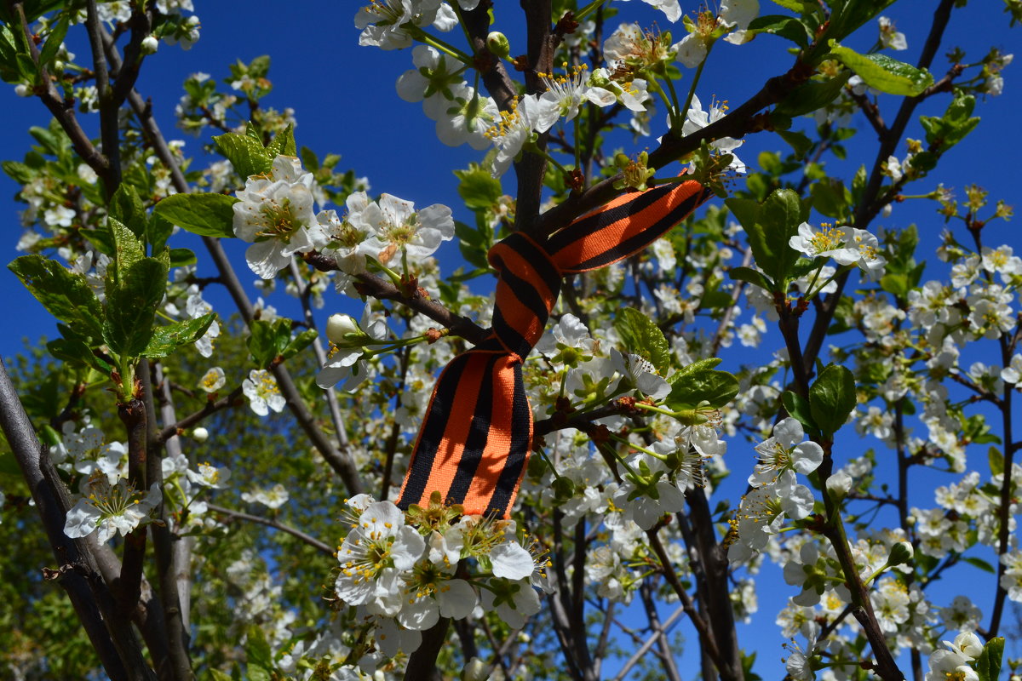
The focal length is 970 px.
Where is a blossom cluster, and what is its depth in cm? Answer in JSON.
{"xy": [433, 569], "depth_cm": 26.2}
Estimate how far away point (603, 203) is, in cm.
30.7
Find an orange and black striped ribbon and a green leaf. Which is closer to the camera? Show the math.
Orange and black striped ribbon: pixel (490, 369), depth: about 29.2 cm
Green leaf: pixel (884, 71), depth: about 26.2 cm
Depths: 26.2 < 29.2
Closer: green leaf
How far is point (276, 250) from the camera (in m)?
0.305
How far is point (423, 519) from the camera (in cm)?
26.1
